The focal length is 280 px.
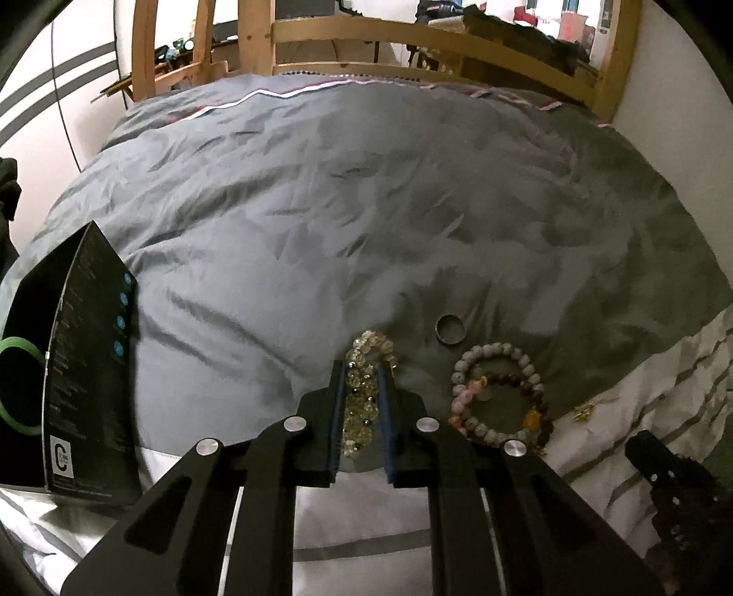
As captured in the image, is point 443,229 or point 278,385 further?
point 443,229

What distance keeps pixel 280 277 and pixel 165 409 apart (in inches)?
4.20

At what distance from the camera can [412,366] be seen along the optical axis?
0.15m

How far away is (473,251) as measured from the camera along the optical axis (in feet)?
0.69

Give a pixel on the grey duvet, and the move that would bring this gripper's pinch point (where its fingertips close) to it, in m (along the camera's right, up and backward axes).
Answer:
[344,206], offset (-0.015, 0.111, -0.080)

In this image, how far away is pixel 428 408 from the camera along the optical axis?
0.14 m

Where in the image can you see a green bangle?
(19, 384)

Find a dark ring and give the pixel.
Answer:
(449, 328)

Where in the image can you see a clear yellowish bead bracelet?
[366, 352]

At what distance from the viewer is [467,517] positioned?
0.130ft

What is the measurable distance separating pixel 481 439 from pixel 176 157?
15.66 inches

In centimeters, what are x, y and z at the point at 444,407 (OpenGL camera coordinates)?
(4.4, -5.6, -14.5)

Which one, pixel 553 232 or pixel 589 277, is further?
pixel 553 232

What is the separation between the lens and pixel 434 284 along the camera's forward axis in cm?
18.3

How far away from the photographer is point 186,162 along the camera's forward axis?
9.37 inches

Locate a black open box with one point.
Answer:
(87, 366)

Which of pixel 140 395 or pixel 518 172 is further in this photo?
pixel 518 172

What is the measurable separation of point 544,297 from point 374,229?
0.456 ft

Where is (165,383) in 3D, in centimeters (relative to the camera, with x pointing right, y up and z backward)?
(-11.3, -4.4, -12.8)

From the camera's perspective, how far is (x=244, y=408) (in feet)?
0.42

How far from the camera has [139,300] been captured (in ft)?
0.52

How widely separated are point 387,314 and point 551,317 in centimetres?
11.6
